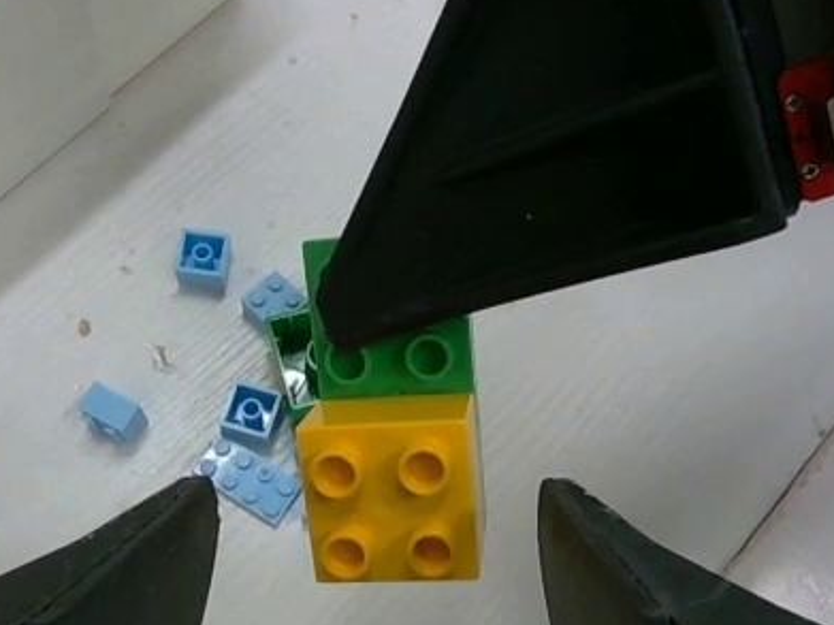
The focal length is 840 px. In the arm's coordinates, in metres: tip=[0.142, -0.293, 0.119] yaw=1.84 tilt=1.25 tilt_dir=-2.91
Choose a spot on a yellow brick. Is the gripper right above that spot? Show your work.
Yellow brick: at (389, 463)
Spot straight below the gripper: (388, 497)
Gap right in the image ≈ 0.000 m
Gap up in the image ≈ 0.005 m
Image right, in the arm's axes = (cos(yaw), sin(yaw)) = (cos(1.84), sin(1.84)) = (-0.266, 0.964)
Image up, in the arm's axes = (-sin(yaw), cos(yaw)) = (-0.964, -0.266)
Move = gap right · image right + gap up · image up = 0.000 · (-0.266, 0.964) + 0.005 · (-0.964, -0.266) = (-0.005, -0.001) m
Goal = tip + move = (0.142, -0.293) + (-0.005, -0.001) = (0.137, -0.294) m
Distance to move = √((-0.005)² + (-0.001)²) = 0.005 m
Lined up (within 0.02 m)? 0.005 < 0.02, so yes
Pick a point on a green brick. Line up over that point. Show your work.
Green brick: at (427, 361)
Spot straight below the gripper: (388, 497)
Gap right in the image ≈ 0.008 m
Gap up in the image ≈ 0.028 m
Image right, in the arm's axes = (cos(yaw), sin(yaw)) = (cos(1.84), sin(1.84)) = (-0.266, 0.964)
Image up, in the arm's axes = (-sin(yaw), cos(yaw)) = (-0.964, -0.266)
Move = gap right · image right + gap up · image up = 0.008 · (-0.266, 0.964) + 0.028 · (-0.964, -0.266) = (-0.029, 0.000) m
Goal = tip + move = (0.142, -0.293) + (-0.029, 0.000) = (0.113, -0.293) m
Distance to move = √((-0.029)² + 0.000²) = 0.029 m
Lined up before the move (within 0.02 m)? 0.029 ≥ 0.02, so no
